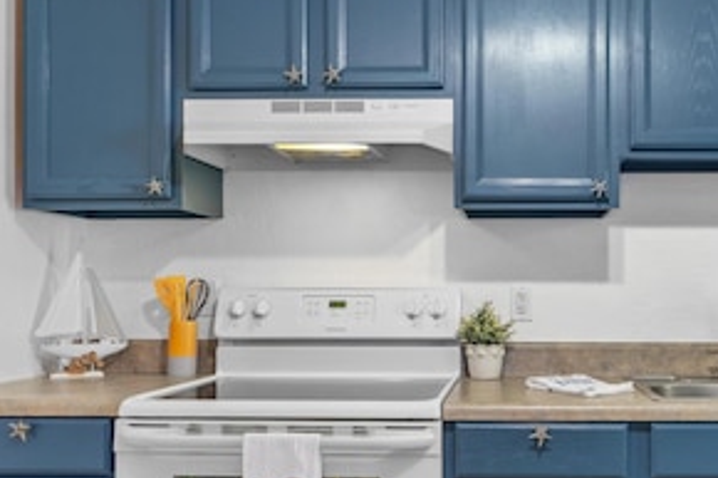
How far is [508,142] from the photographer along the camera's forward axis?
7.81 feet

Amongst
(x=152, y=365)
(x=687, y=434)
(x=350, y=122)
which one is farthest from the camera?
(x=152, y=365)

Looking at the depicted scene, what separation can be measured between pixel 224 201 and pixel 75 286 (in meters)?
0.52

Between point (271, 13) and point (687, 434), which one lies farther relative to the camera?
point (271, 13)

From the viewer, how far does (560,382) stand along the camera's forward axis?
90.0 inches

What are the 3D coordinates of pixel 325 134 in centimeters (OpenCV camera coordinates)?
(-8, -28, 238)

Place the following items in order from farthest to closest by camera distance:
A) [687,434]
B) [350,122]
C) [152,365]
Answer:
[152,365], [350,122], [687,434]

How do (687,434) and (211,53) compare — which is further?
(211,53)

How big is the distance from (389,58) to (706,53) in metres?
0.89

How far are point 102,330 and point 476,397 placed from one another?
4.34ft

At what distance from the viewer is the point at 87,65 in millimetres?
2618

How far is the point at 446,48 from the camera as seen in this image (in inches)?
95.5

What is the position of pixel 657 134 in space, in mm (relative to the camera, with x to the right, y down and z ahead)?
(839, -294, 2304)

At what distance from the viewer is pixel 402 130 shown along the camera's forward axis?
237 centimetres

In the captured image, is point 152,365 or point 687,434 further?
point 152,365

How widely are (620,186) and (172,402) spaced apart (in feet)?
4.75

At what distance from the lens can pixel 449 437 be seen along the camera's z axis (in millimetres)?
2012

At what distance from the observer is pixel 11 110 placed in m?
2.65

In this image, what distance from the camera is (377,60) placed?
2.46 meters

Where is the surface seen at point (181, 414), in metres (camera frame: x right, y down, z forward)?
(-0.41, 0.42, 2.09)

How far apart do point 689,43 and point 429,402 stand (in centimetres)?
124

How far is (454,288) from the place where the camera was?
8.80 feet

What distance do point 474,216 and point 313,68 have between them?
66cm
